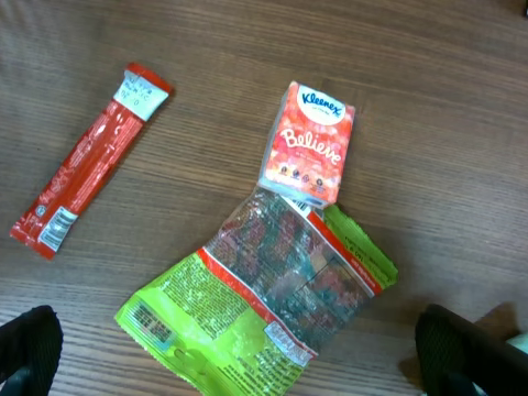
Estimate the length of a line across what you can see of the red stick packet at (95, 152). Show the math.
Real span ≈ 15.1 cm
Endpoints: (30, 245), (153, 72)
Span in the image = √((153 - 30)² + (245 - 72)²) = 212 px
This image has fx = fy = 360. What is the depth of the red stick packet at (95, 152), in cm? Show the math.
Distance from the camera = focal length × real span / span in the image = 360 × 15.1 / 212 = 25.6 cm
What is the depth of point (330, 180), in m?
0.234
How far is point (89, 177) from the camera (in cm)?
24.8
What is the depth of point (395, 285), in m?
0.297
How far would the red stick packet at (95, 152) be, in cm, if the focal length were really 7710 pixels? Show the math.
Distance from the camera = focal length × real span / span in the image = 7710 × 15.1 / 212 = 549.2 cm
